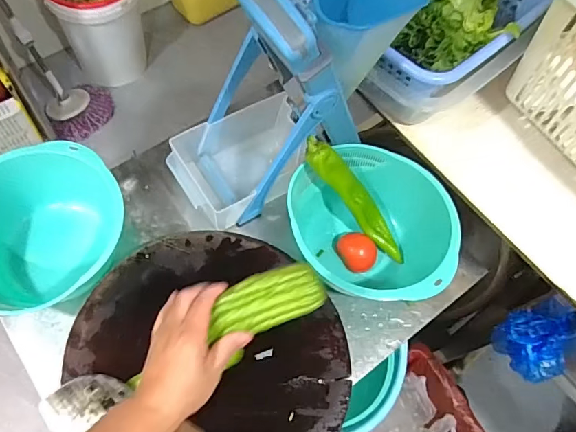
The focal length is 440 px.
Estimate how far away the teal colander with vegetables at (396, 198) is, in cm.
60.1
